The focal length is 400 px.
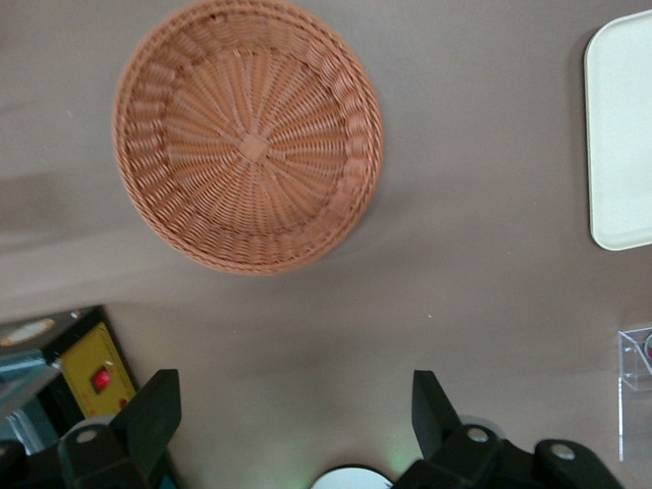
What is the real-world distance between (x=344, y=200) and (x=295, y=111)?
11.6cm

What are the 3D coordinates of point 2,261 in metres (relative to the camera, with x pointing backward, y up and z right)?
(-0.542, -0.016, -0.450)

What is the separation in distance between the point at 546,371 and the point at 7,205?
775 mm

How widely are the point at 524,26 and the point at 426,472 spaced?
493 mm

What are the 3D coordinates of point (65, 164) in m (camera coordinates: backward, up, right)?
(-0.497, 0.108, -0.333)

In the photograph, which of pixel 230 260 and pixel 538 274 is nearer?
pixel 230 260

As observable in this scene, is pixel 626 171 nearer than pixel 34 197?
Yes

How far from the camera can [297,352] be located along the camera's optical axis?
0.572m

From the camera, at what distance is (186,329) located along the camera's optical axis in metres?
0.566

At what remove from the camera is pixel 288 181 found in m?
0.480

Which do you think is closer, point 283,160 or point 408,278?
point 283,160

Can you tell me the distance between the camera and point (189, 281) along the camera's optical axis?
542 mm

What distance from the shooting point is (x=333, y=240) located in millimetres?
457

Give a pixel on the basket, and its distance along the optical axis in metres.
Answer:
(248, 136), 0.465 metres

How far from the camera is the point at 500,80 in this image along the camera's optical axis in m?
0.449

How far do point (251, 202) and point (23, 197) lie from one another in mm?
303

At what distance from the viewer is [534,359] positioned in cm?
56.2

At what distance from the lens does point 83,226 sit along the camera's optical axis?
523 mm
